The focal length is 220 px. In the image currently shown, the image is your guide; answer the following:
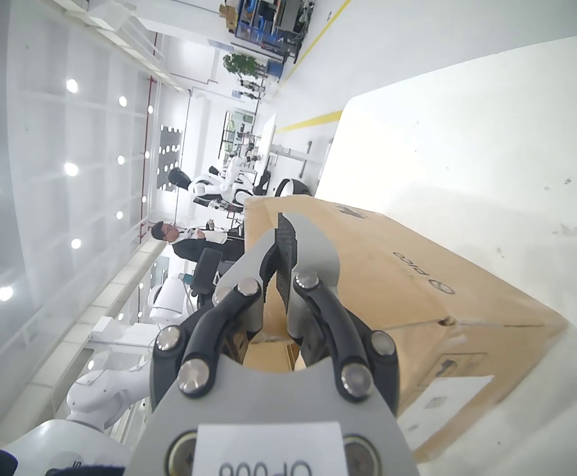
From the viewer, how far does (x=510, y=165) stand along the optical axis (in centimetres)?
21.8

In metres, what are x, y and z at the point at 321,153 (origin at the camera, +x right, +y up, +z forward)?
(0.460, 0.852, 2.436)

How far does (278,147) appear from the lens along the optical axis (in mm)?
2095

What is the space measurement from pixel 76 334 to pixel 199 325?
773.5cm

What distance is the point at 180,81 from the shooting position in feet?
22.69

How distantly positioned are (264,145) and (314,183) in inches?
27.95

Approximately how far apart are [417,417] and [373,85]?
2.02m

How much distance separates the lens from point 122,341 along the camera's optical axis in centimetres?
594.9

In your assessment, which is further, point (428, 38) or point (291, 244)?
point (428, 38)

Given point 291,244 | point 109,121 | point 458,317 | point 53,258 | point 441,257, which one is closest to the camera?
point 291,244

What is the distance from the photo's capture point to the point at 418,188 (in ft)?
1.14

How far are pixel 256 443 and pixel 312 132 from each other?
10.347 feet

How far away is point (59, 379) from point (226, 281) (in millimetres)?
7045

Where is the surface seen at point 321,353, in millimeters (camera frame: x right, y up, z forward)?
(15, -44, 75)

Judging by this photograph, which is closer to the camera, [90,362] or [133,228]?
[90,362]

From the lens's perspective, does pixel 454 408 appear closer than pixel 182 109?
Yes

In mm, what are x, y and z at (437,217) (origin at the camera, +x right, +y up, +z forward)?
(229, 16, 302)

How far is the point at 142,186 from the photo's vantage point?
734.0 cm

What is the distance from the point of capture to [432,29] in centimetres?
110.0

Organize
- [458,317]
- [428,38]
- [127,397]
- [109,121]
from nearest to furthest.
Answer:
[458,317]
[127,397]
[428,38]
[109,121]

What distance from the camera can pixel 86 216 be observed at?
5435 millimetres

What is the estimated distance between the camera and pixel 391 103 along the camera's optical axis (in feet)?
1.46

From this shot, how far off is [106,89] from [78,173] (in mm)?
2284
